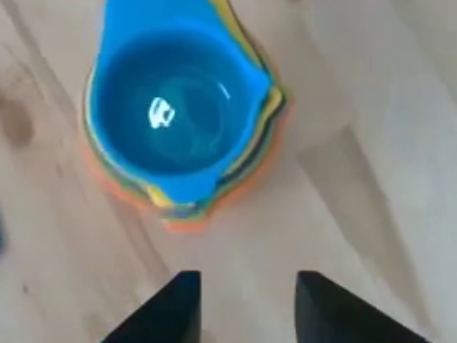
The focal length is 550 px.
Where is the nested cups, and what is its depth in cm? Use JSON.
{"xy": [175, 123], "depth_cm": 22.4}
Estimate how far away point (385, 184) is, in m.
0.270
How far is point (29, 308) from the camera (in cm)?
27.4
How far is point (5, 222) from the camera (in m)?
0.280
